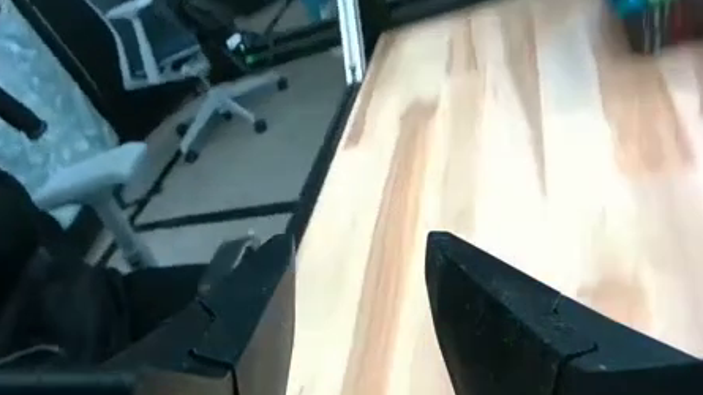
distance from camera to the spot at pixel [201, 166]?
That's 100.7 inches.

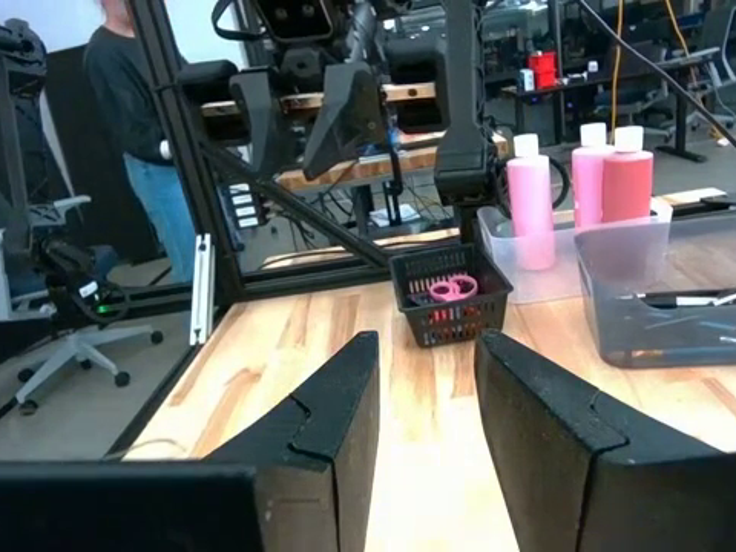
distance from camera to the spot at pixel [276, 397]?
That's 18.8 inches.

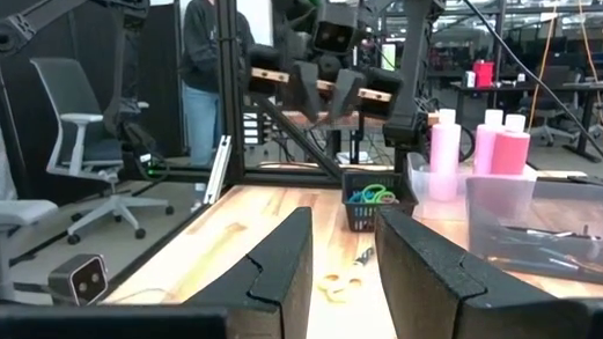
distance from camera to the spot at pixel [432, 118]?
That's 26.3 inches.

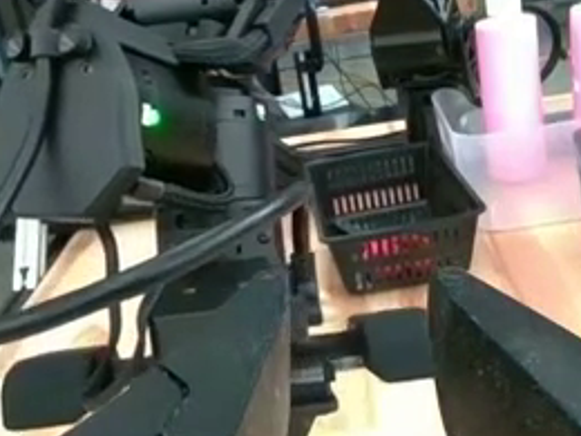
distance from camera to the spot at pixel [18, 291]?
That's 24.0 inches.

